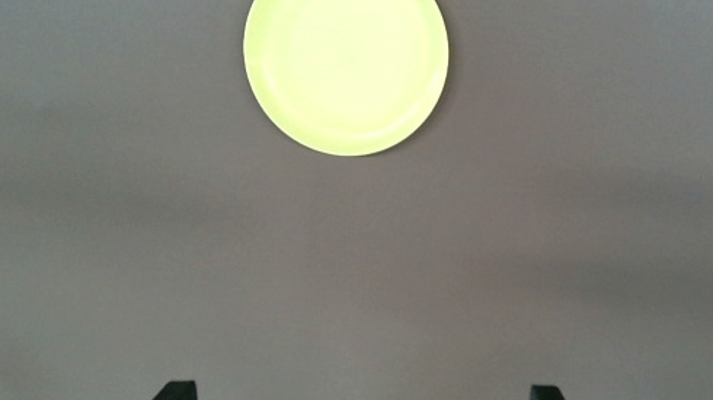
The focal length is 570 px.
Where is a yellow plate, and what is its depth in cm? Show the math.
Pixel: (348, 47)
Opposite edges: (243, 50), (448, 50)
Apparent size = 448 − 243 = 205 px
Real size ≈ 18.6 cm
Depth = focal length × real size ÷ apparent size = 570 × 18.6 ÷ 205 = 51.7 cm
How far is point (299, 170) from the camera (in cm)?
55.9
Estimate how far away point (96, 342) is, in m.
0.632
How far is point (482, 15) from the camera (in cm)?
50.5
